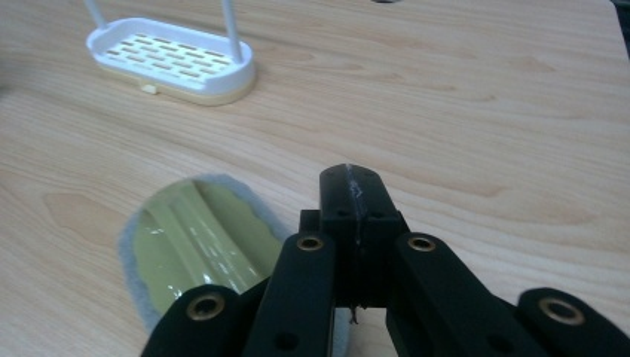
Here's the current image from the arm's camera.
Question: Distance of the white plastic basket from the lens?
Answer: 287 mm

